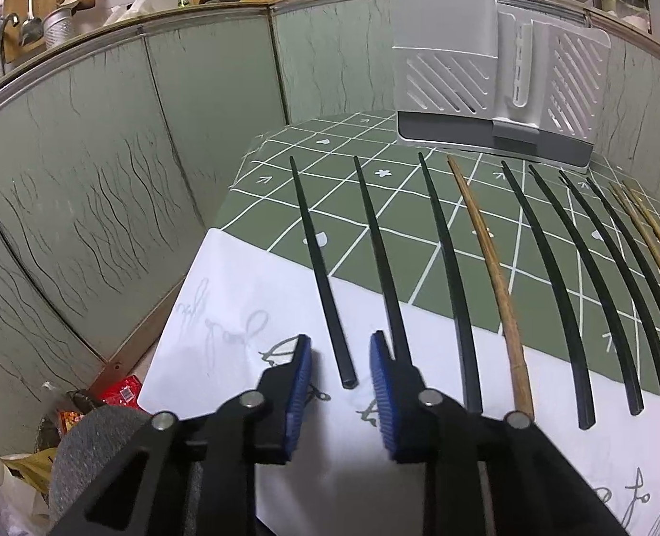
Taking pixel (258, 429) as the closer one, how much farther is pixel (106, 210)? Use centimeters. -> 42.8
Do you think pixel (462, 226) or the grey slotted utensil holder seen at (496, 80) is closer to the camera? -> pixel (462, 226)
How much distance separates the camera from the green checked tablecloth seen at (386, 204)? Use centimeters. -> 20.9
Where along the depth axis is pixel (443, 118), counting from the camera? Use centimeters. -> 26.0
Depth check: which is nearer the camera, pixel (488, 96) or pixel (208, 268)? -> pixel (208, 268)
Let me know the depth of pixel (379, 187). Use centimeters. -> 22.9
